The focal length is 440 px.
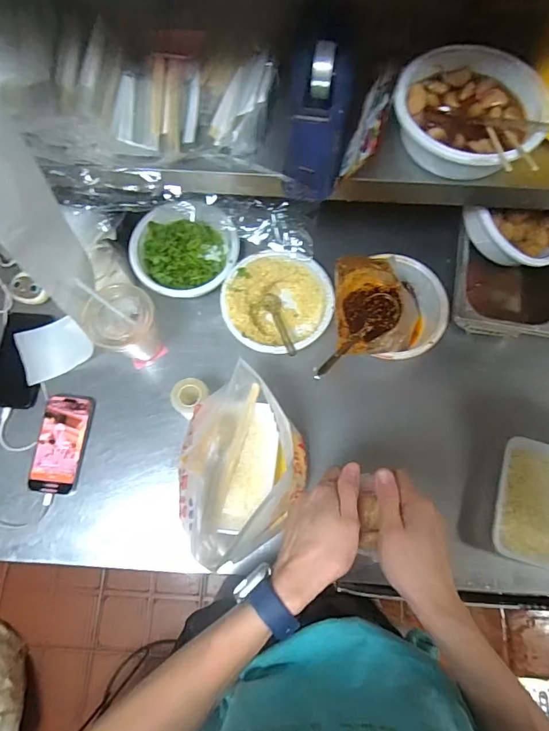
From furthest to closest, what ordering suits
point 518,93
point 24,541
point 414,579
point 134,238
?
point 134,238
point 24,541
point 518,93
point 414,579

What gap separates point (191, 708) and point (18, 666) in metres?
1.217

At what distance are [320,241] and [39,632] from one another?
1.324m

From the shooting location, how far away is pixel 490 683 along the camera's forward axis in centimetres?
34.9

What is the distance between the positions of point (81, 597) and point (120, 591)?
0.383 ft

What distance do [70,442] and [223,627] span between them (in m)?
0.419

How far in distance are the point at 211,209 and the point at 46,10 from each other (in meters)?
0.283

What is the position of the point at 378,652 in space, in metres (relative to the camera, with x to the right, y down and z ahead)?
(0.090, 0.249, 0.386)

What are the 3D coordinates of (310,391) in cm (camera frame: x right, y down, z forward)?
(5.7, 4.0, 69.5)

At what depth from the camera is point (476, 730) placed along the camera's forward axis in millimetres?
339

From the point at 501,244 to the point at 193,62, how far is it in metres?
0.471

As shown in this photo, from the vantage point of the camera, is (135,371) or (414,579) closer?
(414,579)

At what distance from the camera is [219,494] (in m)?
0.551

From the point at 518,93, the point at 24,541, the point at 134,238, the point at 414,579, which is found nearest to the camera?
the point at 414,579

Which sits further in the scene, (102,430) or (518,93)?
(102,430)

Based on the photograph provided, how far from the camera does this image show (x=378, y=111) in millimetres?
496

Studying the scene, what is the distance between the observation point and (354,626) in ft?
1.338

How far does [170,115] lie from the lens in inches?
21.52

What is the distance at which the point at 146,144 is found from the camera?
531mm

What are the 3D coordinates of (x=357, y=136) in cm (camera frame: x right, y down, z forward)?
(9.7, -26.9, 52.1)

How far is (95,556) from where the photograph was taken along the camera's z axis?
2.086 feet

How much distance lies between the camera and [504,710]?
1.121 ft
